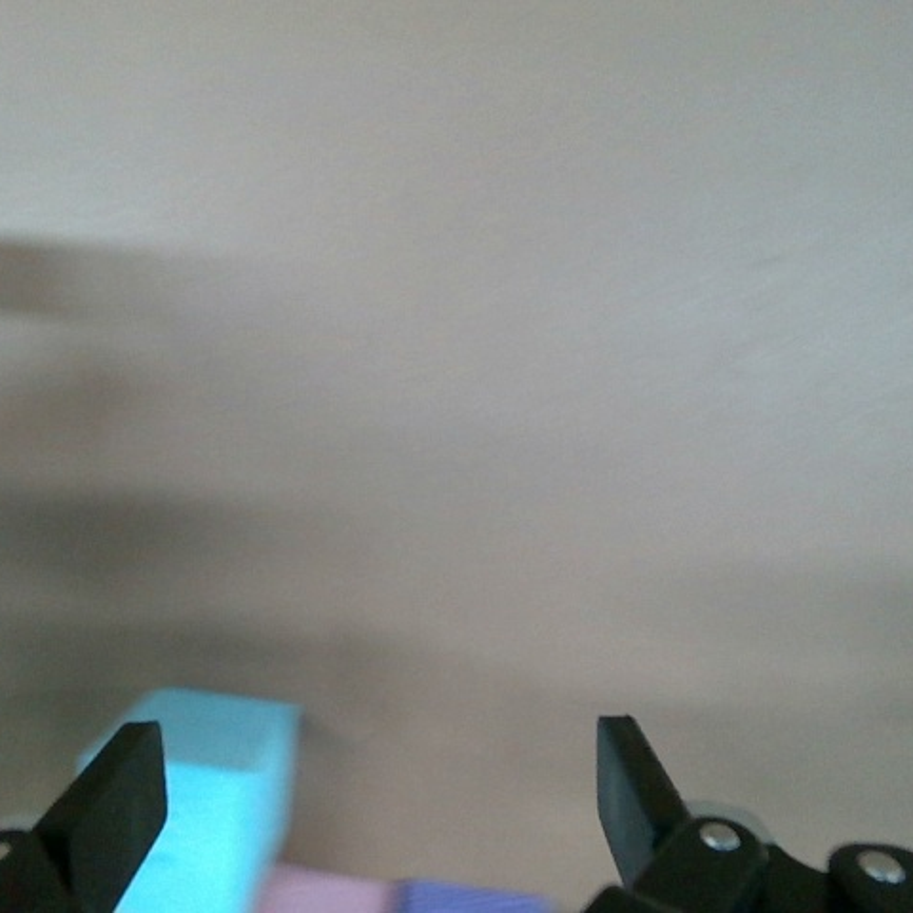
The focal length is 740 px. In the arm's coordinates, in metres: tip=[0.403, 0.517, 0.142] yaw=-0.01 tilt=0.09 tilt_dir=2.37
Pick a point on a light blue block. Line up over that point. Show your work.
Light blue block: pixel (231, 746)
Going straight down, the gripper lands at: (426, 582)
Gap right in the picture ≈ -0.071 m
Gap up in the picture ≈ -0.052 m
Picture right, in the arm's axes = (cos(yaw), sin(yaw)) = (cos(-0.01), sin(-0.01)) = (1.000, -0.010)
Picture up, in the arm's axes = (-sin(yaw), cos(yaw)) = (0.010, 1.000)
Move = gap right × picture right + gap up × picture up = -0.071 × (1.000, -0.010) + (-0.052) × (0.010, 1.000) = (-0.072, -0.051) m
New position = tip + move = (0.403, 0.517) + (-0.072, -0.051) = (0.331, 0.466) m
Distance to move = √((-0.072)² + (-0.051)²) = 0.088 m
Lined up to begin with (within 0.02 m)? 0.088 ≥ 0.02, so no
